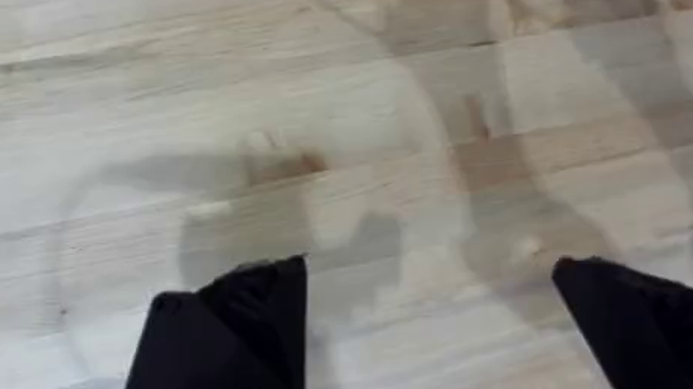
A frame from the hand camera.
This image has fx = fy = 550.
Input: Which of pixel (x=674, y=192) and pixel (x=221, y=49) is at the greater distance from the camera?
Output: Pixel (x=674, y=192).
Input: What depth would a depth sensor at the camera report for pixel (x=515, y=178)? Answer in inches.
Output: ~21.8 in.
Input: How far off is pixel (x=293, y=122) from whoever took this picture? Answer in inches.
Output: ~19.8 in.
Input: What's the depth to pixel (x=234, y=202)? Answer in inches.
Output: ~19.2 in.
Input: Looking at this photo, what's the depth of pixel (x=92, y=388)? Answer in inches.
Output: ~17.8 in.
